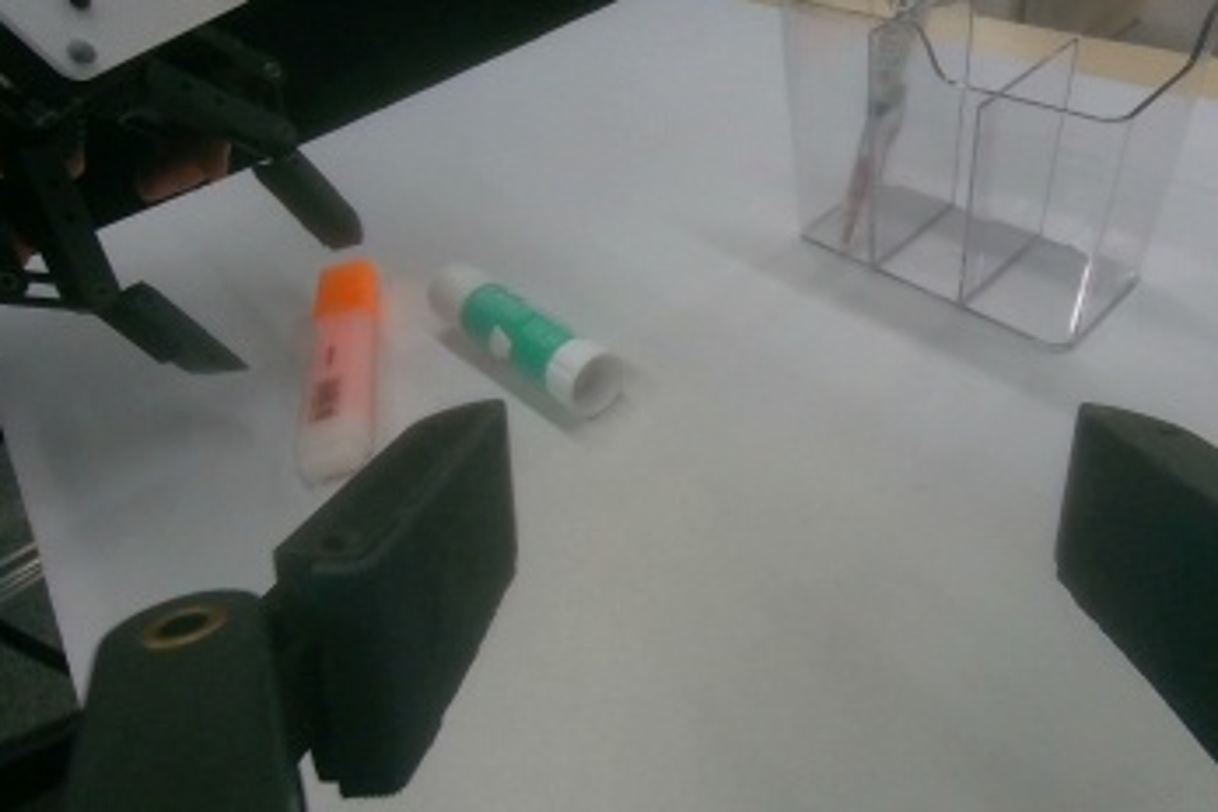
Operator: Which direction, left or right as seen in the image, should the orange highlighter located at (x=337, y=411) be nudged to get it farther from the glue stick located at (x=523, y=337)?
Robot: left
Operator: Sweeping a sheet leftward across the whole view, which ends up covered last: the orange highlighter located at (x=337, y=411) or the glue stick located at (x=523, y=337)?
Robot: the orange highlighter
